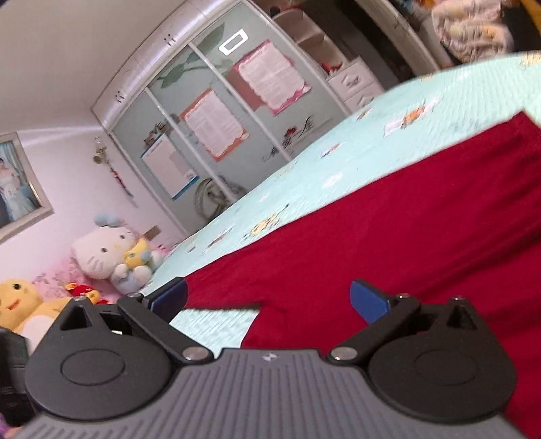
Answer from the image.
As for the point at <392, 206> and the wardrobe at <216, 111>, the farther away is the wardrobe at <216, 111>.
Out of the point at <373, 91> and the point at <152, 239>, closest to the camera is the point at <373, 91>.
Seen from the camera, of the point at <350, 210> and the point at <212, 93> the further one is the point at <212, 93>.
